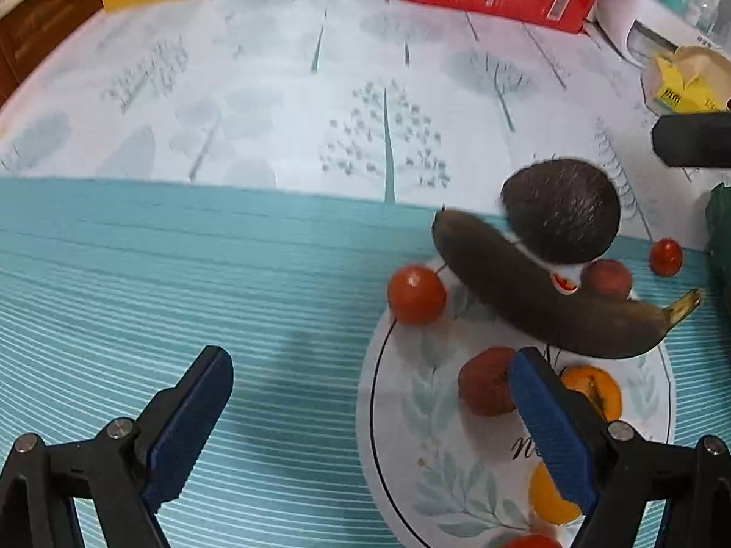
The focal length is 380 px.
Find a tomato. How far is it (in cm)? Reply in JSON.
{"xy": [414, 292], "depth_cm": 16.7}
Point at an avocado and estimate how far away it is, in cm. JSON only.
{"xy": [559, 204], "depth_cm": 17.5}
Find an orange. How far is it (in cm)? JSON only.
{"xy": [587, 380], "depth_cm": 14.3}
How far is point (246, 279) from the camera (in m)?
0.19
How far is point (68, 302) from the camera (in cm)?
16.6
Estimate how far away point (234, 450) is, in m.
0.14
